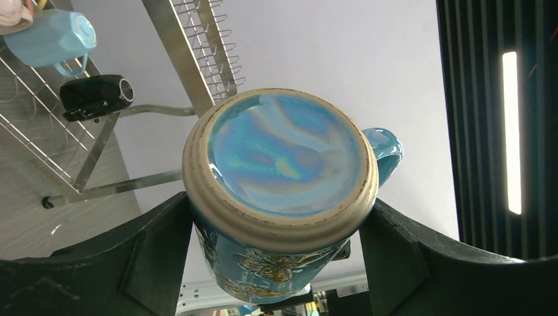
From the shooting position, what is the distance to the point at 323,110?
129 mm

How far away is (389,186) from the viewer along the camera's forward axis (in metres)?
0.850

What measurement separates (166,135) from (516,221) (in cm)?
266.0

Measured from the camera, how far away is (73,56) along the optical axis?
493 mm

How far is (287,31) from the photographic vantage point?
761 mm

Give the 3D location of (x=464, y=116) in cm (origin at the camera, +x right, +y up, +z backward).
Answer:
(157.0, 36.5, -238.7)

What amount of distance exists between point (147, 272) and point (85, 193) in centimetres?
54.0

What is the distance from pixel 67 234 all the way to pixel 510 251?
3008mm

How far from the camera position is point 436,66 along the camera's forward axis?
780 millimetres

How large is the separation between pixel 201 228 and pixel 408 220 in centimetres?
7.7

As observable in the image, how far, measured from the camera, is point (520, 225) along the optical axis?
2.169 metres

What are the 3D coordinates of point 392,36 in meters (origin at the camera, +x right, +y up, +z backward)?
(0.307, 0.334, -0.764)

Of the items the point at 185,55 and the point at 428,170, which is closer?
the point at 185,55

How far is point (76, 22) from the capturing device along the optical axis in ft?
1.542

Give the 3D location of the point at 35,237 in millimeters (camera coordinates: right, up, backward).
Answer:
(-423, -136, -490)

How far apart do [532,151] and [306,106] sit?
2419 millimetres

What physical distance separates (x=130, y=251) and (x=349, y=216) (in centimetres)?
6.9

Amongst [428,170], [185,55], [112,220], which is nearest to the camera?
[185,55]

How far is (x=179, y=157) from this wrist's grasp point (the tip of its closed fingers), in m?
0.734

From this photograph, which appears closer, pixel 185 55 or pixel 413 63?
pixel 185 55

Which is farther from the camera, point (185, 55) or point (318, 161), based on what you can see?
point (185, 55)

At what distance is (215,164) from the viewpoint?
10.6cm

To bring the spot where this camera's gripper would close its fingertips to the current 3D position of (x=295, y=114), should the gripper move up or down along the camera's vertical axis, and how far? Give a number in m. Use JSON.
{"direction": "up", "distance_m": 0.038}

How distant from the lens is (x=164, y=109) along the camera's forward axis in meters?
0.674

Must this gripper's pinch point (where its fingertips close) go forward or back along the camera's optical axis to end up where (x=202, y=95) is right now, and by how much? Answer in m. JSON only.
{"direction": "forward", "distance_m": 0.255}

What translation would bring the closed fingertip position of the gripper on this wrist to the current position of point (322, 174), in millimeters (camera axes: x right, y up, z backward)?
(19, 12, 39)

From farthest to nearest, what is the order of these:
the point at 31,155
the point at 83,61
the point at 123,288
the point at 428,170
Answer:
the point at 428,170
the point at 83,61
the point at 31,155
the point at 123,288
